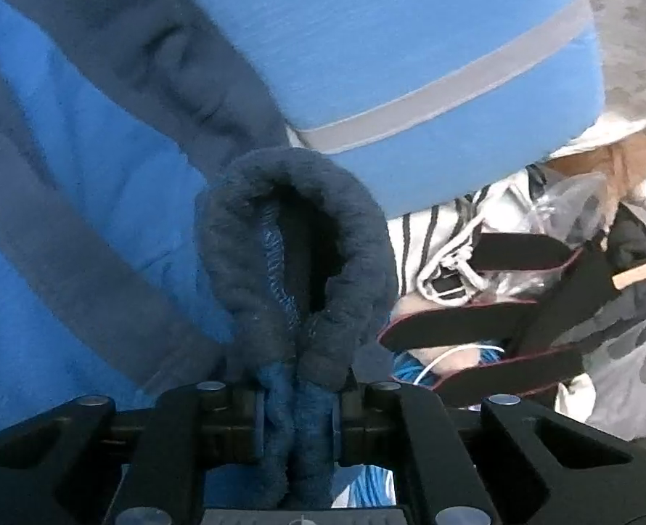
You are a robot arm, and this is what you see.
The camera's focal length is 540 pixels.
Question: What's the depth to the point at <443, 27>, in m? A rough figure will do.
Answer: 0.39 m

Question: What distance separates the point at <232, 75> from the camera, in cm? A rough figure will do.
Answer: 34 cm

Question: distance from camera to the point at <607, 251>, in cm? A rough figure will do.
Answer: 106 cm

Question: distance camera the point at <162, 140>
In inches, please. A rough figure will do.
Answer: 12 in

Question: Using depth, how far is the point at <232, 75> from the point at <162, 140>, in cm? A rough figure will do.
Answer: 7 cm

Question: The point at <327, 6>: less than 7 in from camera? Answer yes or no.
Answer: no

